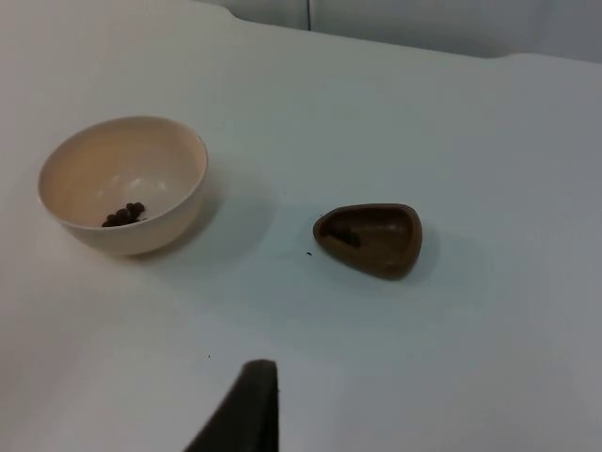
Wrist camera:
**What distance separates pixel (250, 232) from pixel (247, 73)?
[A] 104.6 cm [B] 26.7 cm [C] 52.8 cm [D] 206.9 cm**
[B]

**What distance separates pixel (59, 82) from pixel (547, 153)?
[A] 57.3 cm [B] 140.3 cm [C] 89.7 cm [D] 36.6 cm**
[A]

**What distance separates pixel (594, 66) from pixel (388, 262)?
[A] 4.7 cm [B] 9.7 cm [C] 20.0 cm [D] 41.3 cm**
[D]

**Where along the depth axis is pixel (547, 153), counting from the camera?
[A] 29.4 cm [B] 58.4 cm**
[B]

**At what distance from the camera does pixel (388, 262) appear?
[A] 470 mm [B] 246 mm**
[A]

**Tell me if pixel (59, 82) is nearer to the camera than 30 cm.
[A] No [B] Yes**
[A]

